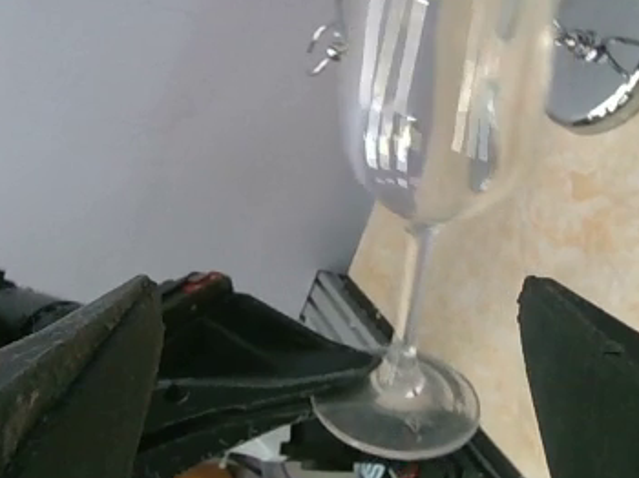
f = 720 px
In this image, which is closer: the spot at (70, 165) or the spot at (356, 48)?
Answer:
spot at (356, 48)
When you look at this photo, can you tell me which of the two, the spot at (112, 276) or the spot at (451, 300), is positioned farther away from the camera that took it?
Answer:
spot at (112, 276)
how far is it the spot at (112, 276) to the spot at (493, 2)
In m, please. Just the number.
Answer:
0.788
which one closer to camera, the spot at (493, 2) or the spot at (468, 345)?
Answer:
spot at (493, 2)
1.4 m: is the spot at (446, 325) farther than that from the camera? Write 1 for yes and 0 for no.
Answer:
0
